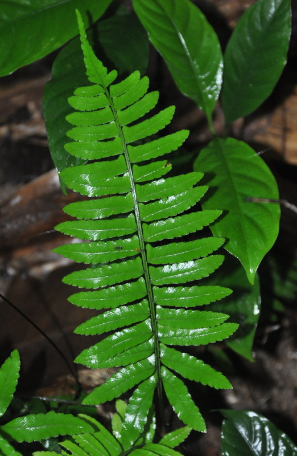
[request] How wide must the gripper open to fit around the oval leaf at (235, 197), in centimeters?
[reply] 5.0 cm.
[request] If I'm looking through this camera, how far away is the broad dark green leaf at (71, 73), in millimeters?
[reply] 424 mm.
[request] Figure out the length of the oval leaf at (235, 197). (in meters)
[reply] 0.097 m.
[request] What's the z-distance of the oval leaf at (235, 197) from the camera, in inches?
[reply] 15.5 in.
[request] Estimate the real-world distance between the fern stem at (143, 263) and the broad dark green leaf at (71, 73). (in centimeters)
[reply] 15.2 cm.
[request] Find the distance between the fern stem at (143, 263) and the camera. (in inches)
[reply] 14.6 in.
